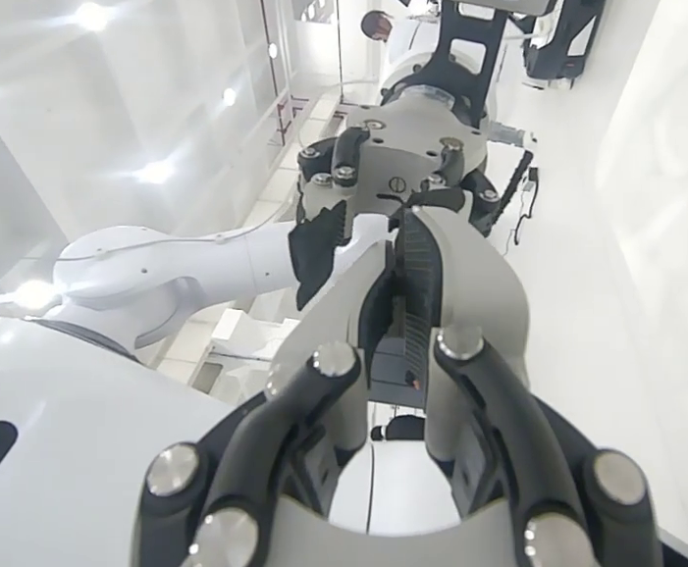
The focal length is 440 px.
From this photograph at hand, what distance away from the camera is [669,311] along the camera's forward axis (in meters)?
0.327

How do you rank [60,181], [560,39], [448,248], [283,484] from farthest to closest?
[60,181] → [560,39] → [448,248] → [283,484]

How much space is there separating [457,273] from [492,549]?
0.174ft

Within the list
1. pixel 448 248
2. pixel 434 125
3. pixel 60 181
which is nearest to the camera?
pixel 448 248

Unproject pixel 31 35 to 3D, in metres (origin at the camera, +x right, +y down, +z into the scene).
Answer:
(-2.696, -2.201, 3.983)

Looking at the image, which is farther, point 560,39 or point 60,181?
point 60,181

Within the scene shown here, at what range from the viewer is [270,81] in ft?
22.186

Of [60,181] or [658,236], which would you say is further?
[60,181]

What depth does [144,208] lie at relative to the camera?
5398mm

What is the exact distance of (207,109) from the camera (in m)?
5.807

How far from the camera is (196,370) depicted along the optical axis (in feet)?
16.695

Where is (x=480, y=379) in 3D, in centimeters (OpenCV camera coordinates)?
(2.6, 1.7, 8.0)

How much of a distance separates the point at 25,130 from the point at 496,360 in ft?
16.869

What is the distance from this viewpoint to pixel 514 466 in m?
0.068

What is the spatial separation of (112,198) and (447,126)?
5517 mm

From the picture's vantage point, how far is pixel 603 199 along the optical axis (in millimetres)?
469

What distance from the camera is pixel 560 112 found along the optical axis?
2.922 metres

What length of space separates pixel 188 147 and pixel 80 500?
5.962 m

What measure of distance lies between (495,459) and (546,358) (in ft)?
10.336

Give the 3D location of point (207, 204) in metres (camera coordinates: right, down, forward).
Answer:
(-1.827, -1.133, 6.201)

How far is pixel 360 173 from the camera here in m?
0.194

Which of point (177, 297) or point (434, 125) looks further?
point (177, 297)

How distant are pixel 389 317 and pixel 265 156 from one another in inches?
287.49
